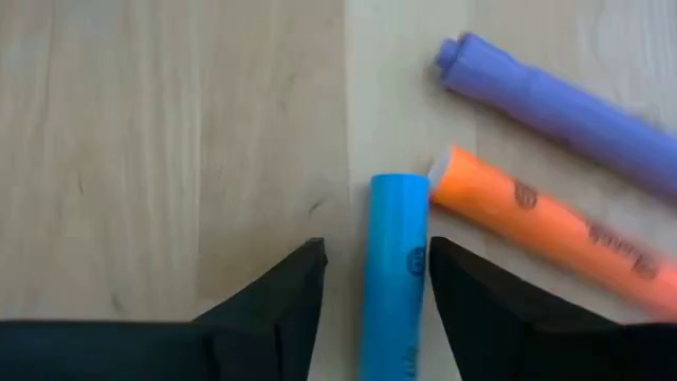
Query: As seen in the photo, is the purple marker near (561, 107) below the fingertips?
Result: no
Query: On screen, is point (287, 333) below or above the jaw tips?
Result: below
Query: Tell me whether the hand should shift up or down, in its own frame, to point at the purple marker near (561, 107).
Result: up
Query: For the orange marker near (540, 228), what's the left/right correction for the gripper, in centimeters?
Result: 4.7 cm to the right
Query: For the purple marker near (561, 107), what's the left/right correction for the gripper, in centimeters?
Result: 5.4 cm to the right
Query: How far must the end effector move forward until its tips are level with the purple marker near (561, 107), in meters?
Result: 0.006 m
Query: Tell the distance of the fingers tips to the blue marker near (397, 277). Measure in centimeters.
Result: 1.6 cm
